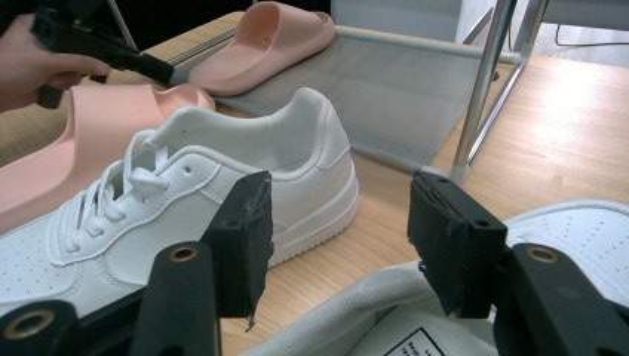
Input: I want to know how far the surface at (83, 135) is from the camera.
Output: Around 287 millimeters
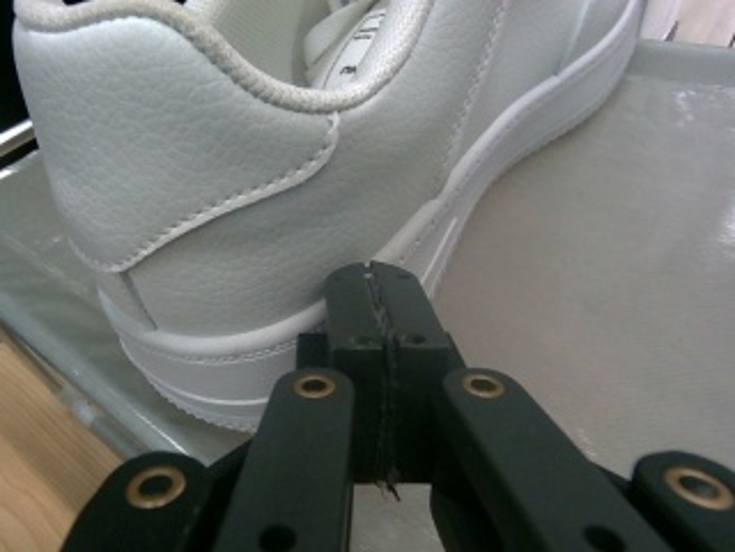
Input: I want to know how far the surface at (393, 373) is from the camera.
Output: Around 80 millimeters
